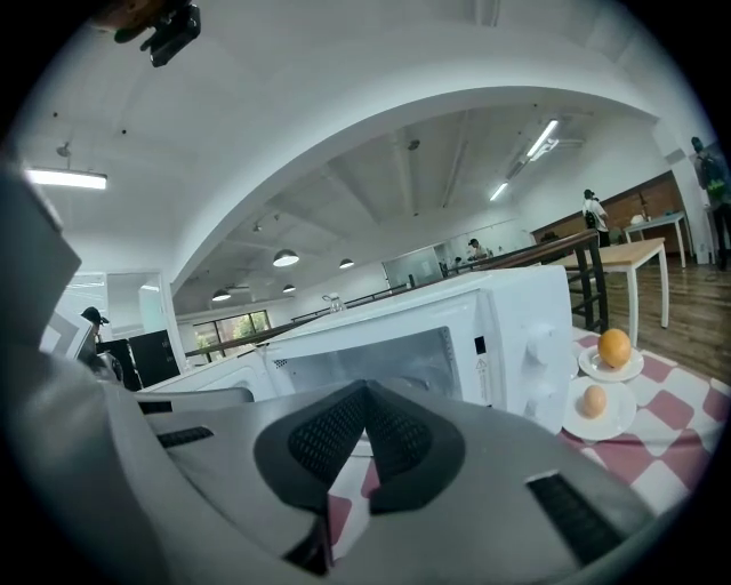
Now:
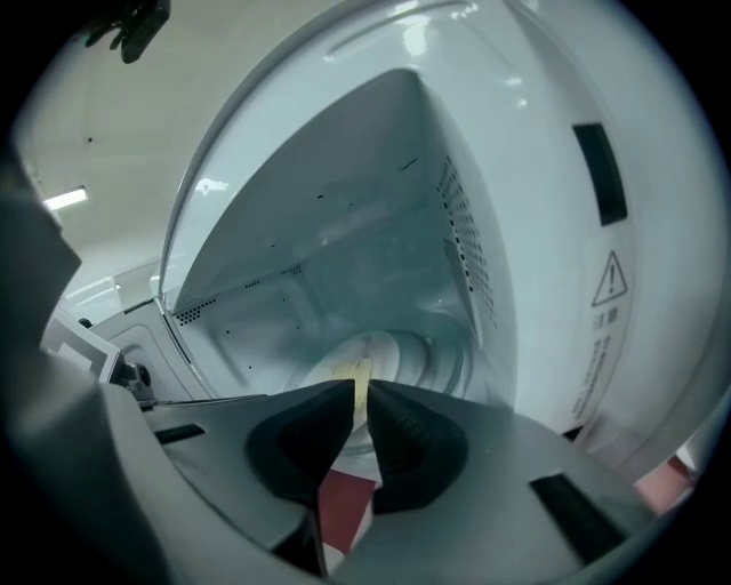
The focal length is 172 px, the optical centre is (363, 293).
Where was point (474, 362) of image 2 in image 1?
[453, 392]
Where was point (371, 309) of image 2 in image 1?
[385, 362]
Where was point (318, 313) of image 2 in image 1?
[344, 362]
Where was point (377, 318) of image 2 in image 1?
[388, 368]
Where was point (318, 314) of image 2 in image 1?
[343, 363]
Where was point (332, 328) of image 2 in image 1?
[353, 374]
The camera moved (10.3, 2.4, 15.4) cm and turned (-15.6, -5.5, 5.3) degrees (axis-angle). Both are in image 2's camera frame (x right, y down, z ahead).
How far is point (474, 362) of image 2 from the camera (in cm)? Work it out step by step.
In image 1: (453, 392)
Lens distortion: too large to triangulate
Depth ~ 13.9 cm
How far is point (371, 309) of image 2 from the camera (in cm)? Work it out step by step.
In image 1: (385, 362)
Lens distortion: small
With the camera's turn undone = (385, 362) rotated by (15.6, 5.5, -5.3) degrees = (404, 310)
Shift in x = 404 - 371 = 33 px
Pixels from centre = 404 - 363 = 41 px
Depth = (focal length * move right - pixels from centre * move ahead) / shift = (172 * 10.3 - 41 * 15.4) / 33 = (1771.6 - 631.4) / 33 = 1140.2 / 33 = 34.6 cm
